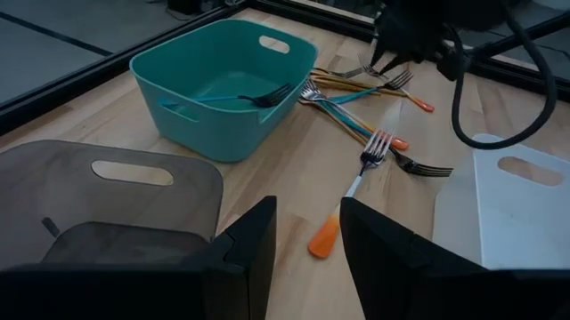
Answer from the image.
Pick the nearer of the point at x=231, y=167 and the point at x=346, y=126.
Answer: point at x=231, y=167
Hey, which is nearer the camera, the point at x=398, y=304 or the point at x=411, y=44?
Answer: point at x=398, y=304
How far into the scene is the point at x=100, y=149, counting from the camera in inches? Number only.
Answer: 7.5
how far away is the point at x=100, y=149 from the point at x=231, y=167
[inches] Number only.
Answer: 5.4
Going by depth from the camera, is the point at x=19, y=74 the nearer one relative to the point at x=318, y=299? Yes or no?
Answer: no
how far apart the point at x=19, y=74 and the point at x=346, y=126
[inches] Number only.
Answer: 88.5
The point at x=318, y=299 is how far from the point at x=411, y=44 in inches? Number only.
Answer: 12.1
